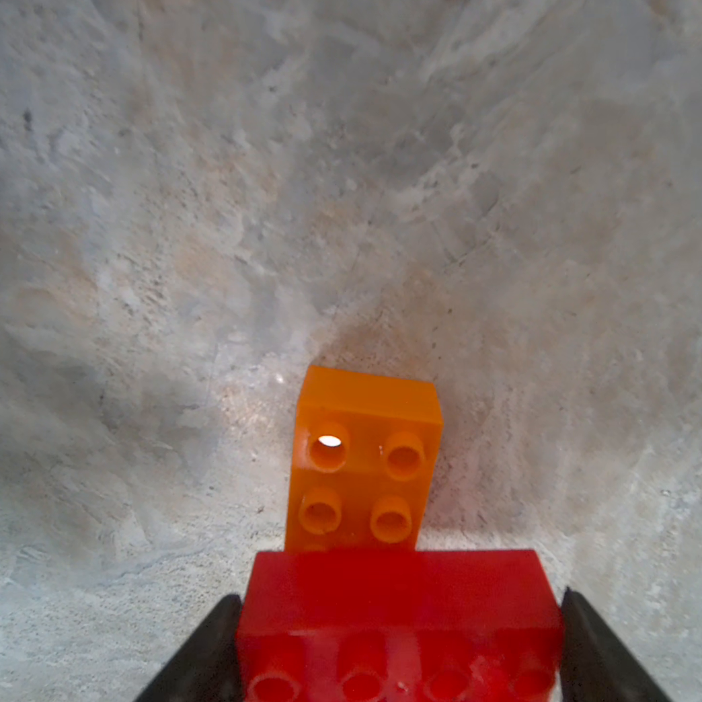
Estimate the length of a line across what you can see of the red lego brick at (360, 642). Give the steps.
Real size ≈ 5.7 cm
Edge pixels: (237, 642), (561, 642)
Size in pixels = 561 − 237 = 324 px
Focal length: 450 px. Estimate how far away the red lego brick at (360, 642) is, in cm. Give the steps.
Depth = focal length × real size ÷ size in pixels = 450 × 5.7 ÷ 324 = 7.9 cm
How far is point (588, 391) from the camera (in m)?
0.120
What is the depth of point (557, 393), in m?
0.119
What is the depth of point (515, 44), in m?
0.092
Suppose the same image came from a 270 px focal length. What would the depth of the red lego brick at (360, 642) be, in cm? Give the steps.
Depth = focal length × real size ÷ size in pixels = 270 × 5.7 ÷ 324 = 4.8 cm
